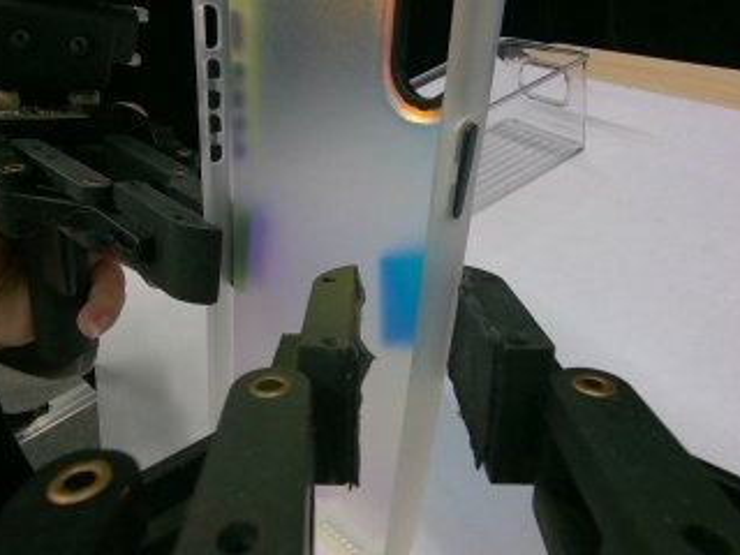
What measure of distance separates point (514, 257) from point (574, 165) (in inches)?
4.34

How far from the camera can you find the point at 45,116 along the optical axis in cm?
19.9

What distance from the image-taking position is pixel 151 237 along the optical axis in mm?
162

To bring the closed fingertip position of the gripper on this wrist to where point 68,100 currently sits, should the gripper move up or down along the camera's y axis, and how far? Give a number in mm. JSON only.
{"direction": "up", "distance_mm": 86}

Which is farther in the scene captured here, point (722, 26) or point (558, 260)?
point (722, 26)

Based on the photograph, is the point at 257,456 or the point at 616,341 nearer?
the point at 257,456

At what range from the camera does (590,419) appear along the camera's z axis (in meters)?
0.07

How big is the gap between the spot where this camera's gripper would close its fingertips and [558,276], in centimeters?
21.3

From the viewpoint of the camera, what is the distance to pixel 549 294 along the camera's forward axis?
0.29 metres

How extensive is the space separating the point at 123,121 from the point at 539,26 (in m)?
1.48

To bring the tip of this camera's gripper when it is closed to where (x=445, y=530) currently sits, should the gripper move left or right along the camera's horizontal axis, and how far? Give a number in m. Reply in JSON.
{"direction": "right", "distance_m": 0.024}

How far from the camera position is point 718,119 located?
14.63 inches

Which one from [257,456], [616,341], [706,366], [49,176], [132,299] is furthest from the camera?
[132,299]

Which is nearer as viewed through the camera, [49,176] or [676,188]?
[49,176]

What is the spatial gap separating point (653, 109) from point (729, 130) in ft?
0.21

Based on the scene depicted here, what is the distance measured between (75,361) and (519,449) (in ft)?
0.80

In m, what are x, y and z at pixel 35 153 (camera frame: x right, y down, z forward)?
(-0.119, -0.044, 0.175)

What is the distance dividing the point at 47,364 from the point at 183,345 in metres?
0.10

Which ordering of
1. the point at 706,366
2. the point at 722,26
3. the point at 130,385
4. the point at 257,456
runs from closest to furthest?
the point at 257,456 → the point at 706,366 → the point at 130,385 → the point at 722,26

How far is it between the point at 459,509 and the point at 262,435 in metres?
0.18

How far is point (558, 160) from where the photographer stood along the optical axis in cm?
38.5

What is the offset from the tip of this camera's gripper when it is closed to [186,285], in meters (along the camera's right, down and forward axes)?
(-0.067, -0.006, 0.050)

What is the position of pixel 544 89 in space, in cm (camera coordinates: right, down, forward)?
(12.7, -13.8, 36.8)

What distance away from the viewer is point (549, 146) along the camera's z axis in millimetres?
401

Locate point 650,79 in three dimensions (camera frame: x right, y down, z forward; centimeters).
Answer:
(26.6, -18.7, 47.7)

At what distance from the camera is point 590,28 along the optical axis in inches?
55.58

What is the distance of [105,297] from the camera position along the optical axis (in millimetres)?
216
